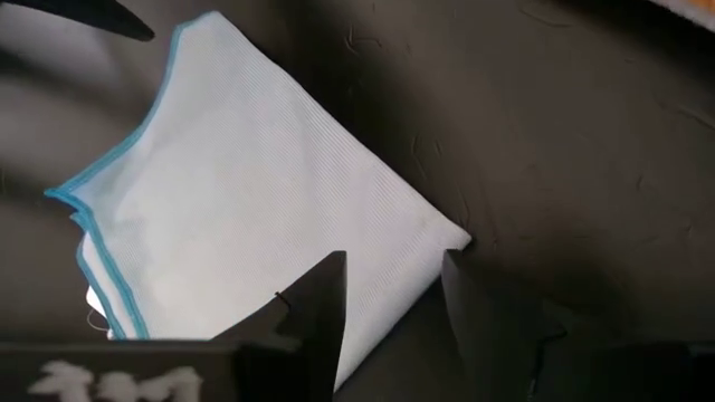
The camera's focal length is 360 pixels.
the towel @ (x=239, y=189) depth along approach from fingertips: 95 mm.
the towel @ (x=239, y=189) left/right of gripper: Left.
